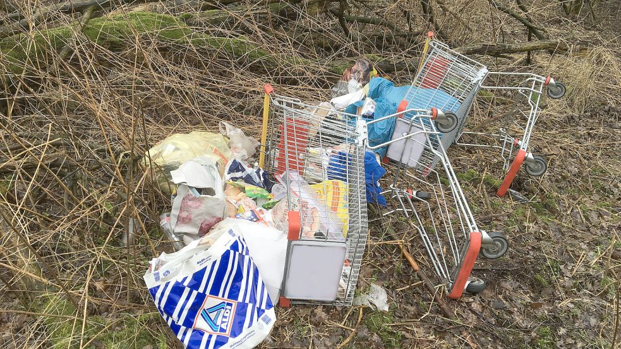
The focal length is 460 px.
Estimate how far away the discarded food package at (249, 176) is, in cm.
355.7
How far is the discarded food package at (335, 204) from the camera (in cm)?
305.5
